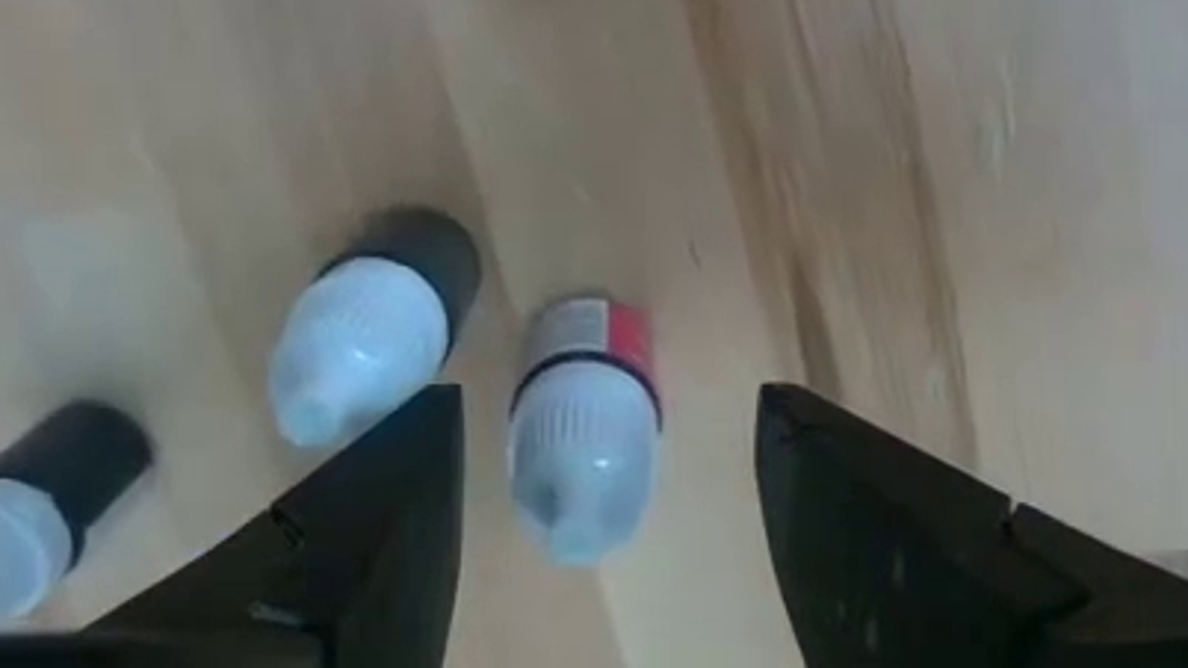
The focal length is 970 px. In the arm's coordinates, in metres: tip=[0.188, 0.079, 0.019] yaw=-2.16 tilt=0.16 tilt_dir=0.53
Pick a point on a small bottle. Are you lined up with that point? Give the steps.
Small bottle: at (586, 409)
Where the gripper would land: (631, 438)
Error right in the image ~ -0.006 m
Error up in the image ~ 0.005 m
Image right, in the arm's axes = (cos(yaw), sin(yaw)) = (cos(-2.16), sin(-2.16)) = (-0.556, -0.831)
Image up, in the arm's axes = (-sin(yaw), cos(yaw)) = (0.831, -0.556)
Move = error right * image right + error up * image up = -0.006 * (-0.556, -0.831) + 0.005 * (0.831, -0.556) = (0.007, 0.002) m
Goal = tip + move = (0.188, 0.079) + (0.007, 0.002) = (0.195, 0.081) m
Distance to move = sqrt(0.007**2 + 0.002**2) = 0.007 m
Lined up (within 0.02 m)? 0.007 < 0.02, so yes
